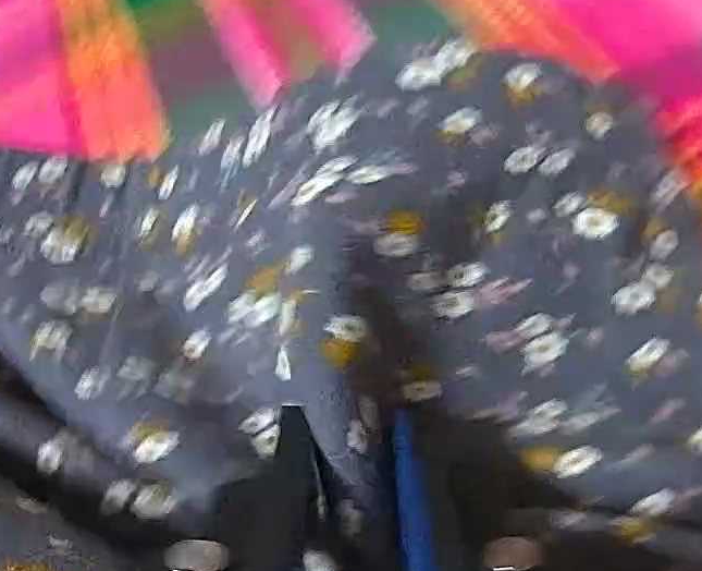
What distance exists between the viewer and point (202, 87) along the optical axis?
227 millimetres

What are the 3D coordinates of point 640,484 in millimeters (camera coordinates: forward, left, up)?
(126, -60, -42)

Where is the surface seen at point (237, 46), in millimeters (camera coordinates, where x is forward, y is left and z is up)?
(234, 42, 87)

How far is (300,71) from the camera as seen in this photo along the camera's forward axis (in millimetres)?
221

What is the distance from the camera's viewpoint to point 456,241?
6.35 inches

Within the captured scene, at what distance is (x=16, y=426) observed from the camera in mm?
139

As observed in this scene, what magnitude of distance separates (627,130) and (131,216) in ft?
0.48

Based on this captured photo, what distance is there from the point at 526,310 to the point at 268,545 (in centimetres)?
9.5

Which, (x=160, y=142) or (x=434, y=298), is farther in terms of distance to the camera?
(x=160, y=142)

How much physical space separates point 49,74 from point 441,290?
0.20m

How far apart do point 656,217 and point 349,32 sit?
12.7cm

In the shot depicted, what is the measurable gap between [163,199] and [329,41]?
8.4 centimetres

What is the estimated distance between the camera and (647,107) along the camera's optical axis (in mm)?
186

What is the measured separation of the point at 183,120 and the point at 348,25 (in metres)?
0.07

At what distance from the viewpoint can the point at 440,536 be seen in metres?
0.08

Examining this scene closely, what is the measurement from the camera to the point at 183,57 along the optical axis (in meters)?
0.24

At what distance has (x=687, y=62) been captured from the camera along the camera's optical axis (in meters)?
0.20

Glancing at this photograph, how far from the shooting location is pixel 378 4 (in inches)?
9.09

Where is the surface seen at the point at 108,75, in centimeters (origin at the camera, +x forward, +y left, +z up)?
(24.2, 9.5, 8.1)
